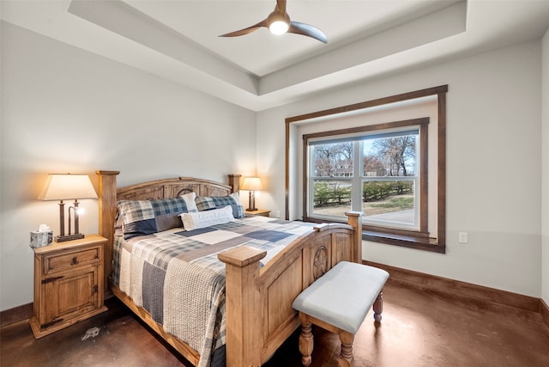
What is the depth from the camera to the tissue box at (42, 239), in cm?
193.3
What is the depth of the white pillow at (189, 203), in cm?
291.3
